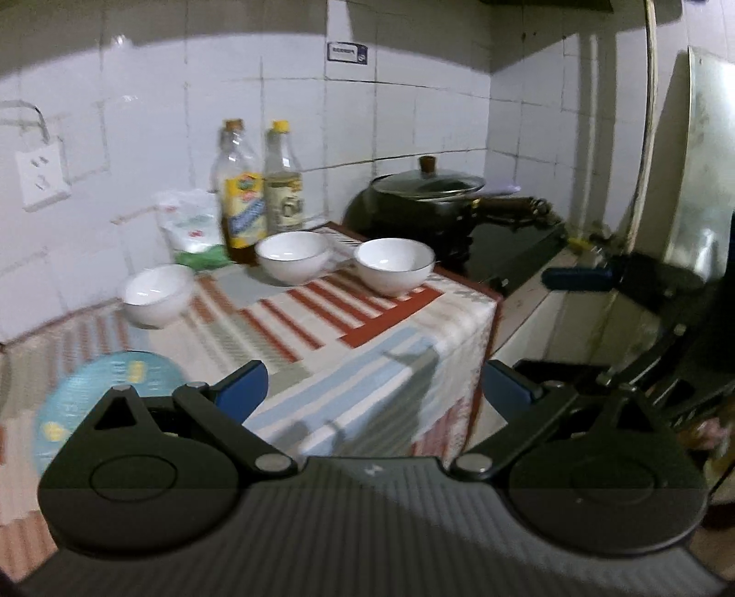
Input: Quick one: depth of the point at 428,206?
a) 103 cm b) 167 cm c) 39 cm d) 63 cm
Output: d
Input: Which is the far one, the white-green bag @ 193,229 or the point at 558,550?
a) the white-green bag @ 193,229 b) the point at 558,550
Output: a
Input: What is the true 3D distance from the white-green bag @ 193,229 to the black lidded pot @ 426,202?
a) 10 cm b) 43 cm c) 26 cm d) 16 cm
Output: b
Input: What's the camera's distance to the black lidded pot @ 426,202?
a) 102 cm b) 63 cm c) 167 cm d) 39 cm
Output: b
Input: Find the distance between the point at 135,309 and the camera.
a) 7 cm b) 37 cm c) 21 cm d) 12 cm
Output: b
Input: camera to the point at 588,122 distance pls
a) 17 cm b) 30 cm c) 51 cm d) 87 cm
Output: d
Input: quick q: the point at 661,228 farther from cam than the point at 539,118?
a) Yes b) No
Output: b
